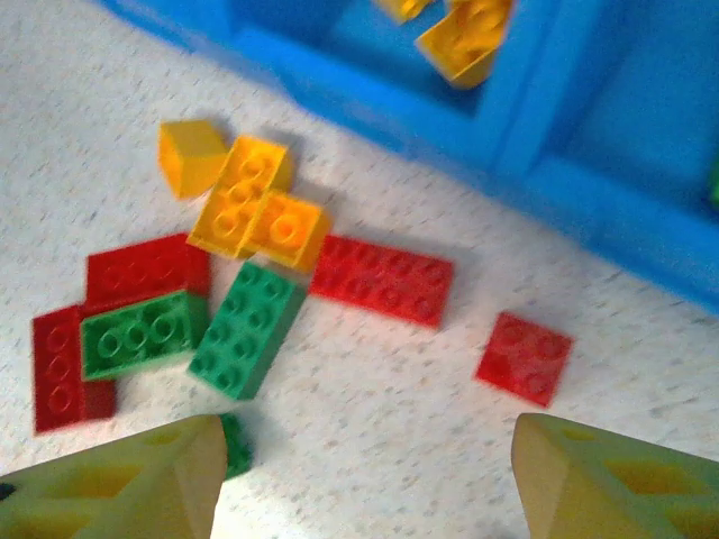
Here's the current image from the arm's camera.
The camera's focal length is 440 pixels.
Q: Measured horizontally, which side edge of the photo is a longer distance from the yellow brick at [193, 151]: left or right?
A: right
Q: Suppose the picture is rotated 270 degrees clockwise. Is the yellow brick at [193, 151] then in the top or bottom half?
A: bottom
